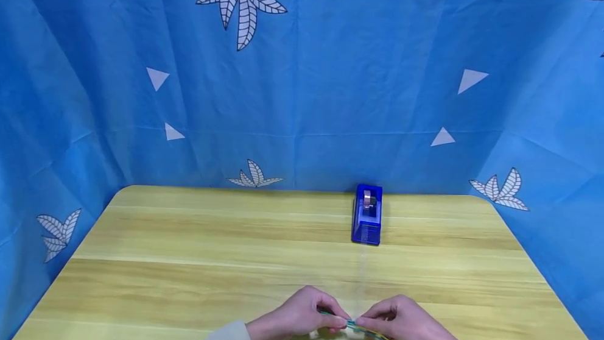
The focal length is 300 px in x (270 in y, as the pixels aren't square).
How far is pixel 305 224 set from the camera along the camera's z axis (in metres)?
0.726

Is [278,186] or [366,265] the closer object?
[366,265]

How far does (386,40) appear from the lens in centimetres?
54.1

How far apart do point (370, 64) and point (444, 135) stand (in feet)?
0.860

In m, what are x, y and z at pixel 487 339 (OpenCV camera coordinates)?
(0.316, 0.323, 0.542)

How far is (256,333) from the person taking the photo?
0.429 metres

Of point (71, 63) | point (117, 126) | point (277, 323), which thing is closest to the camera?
point (277, 323)

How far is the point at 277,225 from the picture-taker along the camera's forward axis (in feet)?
2.344

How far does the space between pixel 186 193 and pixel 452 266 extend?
2.172ft

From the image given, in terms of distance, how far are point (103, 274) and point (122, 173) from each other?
31.2cm

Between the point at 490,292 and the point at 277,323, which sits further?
the point at 490,292

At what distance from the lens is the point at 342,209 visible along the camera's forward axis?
77.7 cm

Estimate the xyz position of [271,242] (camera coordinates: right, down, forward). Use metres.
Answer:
(-0.072, 0.185, 0.676)

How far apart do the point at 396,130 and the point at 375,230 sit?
244 millimetres

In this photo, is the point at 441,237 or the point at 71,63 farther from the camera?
the point at 441,237

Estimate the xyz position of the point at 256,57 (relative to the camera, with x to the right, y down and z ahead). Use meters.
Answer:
(-0.084, -0.231, 0.545)

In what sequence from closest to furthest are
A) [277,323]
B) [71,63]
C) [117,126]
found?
[277,323] → [71,63] → [117,126]

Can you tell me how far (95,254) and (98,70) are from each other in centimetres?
44.5

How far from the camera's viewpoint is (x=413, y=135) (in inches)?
27.14

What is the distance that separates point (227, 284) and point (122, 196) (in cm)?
43.0

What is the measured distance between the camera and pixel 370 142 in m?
0.691

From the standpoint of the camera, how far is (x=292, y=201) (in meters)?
0.782

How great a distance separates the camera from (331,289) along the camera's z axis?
0.605 m
